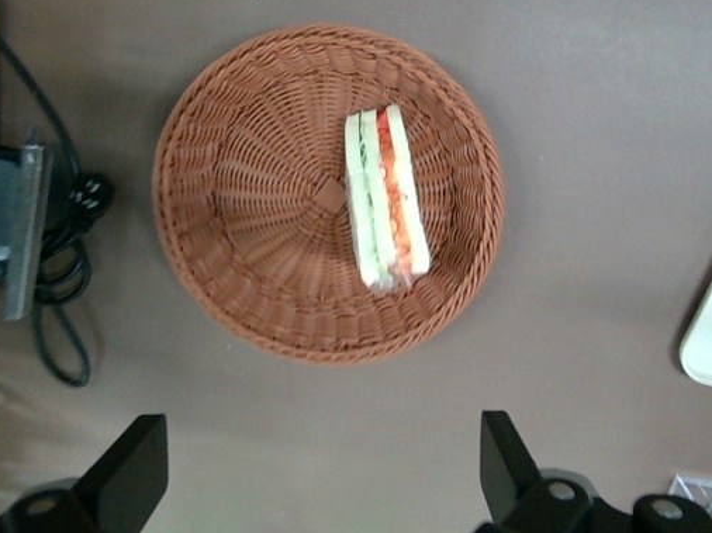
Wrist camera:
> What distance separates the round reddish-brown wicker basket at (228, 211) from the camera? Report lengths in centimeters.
49.1 centimeters
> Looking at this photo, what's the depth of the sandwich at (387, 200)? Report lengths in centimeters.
40.8 centimeters
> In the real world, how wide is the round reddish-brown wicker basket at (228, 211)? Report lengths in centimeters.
28.9 centimeters
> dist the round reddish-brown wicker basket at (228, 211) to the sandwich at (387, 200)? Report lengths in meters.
0.168 meters
